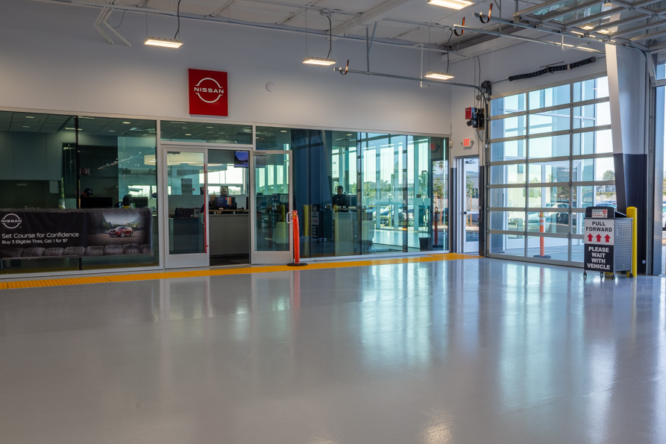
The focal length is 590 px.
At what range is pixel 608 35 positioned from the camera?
9017mm

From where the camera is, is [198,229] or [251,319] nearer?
[251,319]

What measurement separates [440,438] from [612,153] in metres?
8.82

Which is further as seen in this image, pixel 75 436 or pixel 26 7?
pixel 26 7

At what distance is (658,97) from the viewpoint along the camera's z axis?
406 inches

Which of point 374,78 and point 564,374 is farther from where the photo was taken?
point 374,78

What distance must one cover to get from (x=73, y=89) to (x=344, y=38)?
5.43m

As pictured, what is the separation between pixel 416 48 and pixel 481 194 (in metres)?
3.60

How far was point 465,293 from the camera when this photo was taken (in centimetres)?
825

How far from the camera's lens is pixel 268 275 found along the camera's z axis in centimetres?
1044

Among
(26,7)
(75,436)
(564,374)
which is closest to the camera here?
(75,436)

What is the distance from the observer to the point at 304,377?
4449 millimetres

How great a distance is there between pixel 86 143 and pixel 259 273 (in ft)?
12.2

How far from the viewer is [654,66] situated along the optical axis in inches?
404

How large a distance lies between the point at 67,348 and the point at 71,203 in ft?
18.6

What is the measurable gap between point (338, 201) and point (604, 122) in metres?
5.53

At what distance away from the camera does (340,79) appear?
1266cm

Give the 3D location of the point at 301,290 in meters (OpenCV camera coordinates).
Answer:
(-0.45, 1.01, 8.69)

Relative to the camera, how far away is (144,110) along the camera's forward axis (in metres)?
10.9

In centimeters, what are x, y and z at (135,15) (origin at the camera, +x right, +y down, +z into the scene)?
(-350, -367, 1076)

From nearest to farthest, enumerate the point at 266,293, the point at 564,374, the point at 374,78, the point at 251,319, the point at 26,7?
1. the point at 564,374
2. the point at 251,319
3. the point at 266,293
4. the point at 26,7
5. the point at 374,78

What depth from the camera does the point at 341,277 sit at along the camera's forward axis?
10.2m

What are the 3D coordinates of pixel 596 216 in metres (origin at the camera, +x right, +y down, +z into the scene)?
(4.48, -0.09, 9.89)
